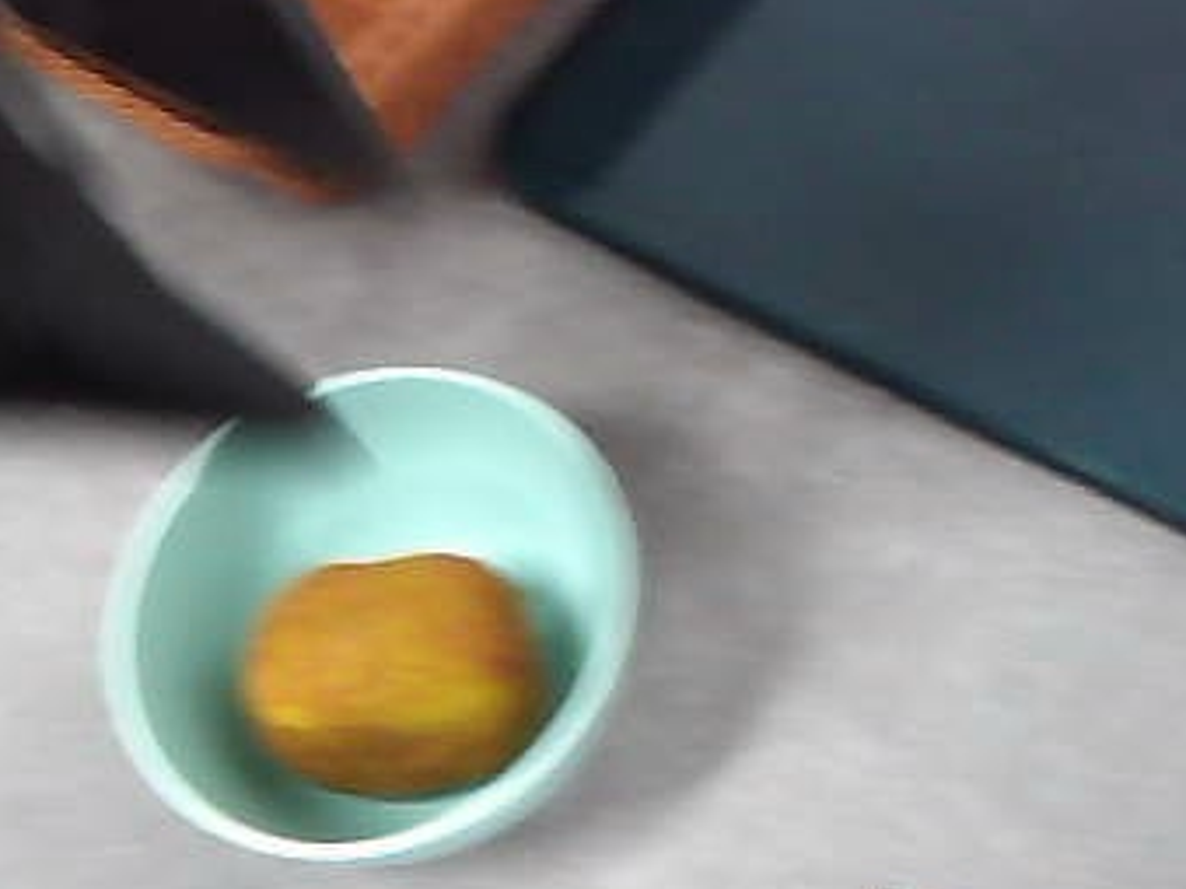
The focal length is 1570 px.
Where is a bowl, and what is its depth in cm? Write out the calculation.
Position in the image: (432, 456)
Edge pixels: (106, 616), (634, 616)
Span in the image = 634 - 106 = 528 px
Real span ~ 12.6 cm
Depth = focal length * real span / span in the image = 1570 * 12.6 / 528 = 37.5 cm
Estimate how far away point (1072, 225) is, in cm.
39.7
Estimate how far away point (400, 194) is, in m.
0.47
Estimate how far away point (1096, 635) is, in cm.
35.4
